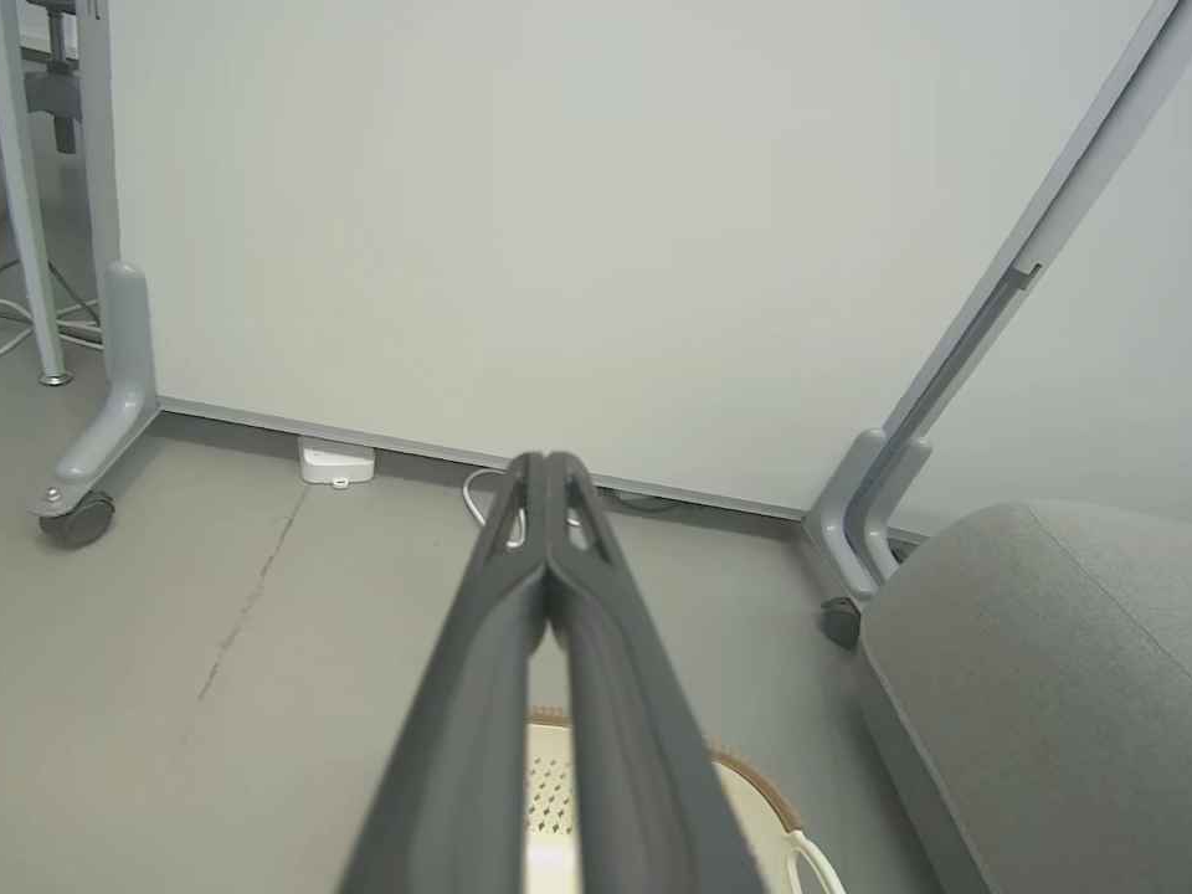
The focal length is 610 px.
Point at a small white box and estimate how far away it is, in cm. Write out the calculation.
Pixel: (339, 463)
Opposite edges: (301, 458), (373, 471)
Size in the image = sqrt((373 - 301)^2 + (471 - 458)^2) = 73 px
True size: about 9.3 cm
Distance = focal length * true size / size in the image = 610 * 9.3 / 73 = 77.7 cm
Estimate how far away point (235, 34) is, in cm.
53.8
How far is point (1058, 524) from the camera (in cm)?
53.3
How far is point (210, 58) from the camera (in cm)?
54.7
